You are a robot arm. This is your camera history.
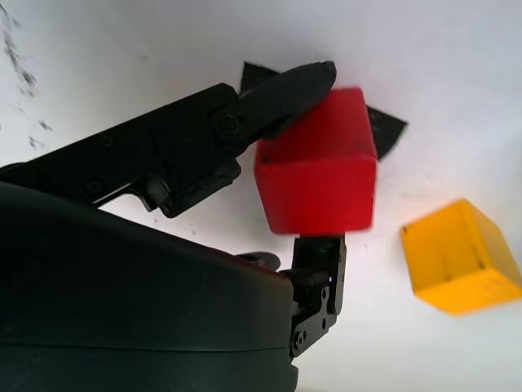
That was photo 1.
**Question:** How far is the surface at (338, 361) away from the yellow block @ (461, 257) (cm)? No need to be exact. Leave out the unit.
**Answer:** 38

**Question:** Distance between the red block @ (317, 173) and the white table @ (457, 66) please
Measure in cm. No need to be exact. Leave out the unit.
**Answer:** 8

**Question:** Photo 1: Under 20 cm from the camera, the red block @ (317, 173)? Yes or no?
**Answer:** Yes.

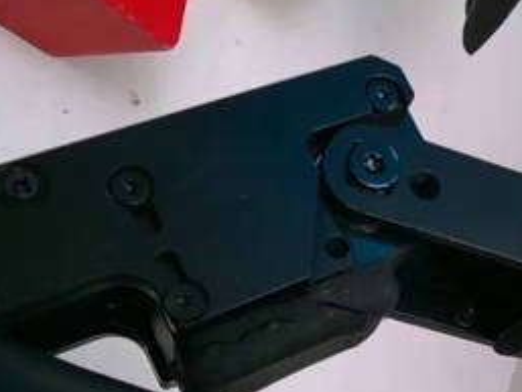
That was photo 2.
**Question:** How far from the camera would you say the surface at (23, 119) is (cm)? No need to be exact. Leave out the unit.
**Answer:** 28

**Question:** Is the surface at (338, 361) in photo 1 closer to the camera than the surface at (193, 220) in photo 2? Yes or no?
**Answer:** No.

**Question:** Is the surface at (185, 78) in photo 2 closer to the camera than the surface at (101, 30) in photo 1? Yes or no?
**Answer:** No.

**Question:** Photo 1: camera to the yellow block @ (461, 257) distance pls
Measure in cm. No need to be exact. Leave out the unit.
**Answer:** 18

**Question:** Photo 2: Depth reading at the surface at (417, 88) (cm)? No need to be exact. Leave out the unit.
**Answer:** 55

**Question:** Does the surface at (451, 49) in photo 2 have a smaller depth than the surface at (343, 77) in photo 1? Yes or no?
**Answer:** No.

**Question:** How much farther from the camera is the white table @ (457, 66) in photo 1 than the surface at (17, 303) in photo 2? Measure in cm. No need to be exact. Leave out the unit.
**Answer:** 6

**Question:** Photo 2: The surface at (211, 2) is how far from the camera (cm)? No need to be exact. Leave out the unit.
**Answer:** 36

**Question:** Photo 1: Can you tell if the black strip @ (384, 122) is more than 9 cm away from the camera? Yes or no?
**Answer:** Yes.

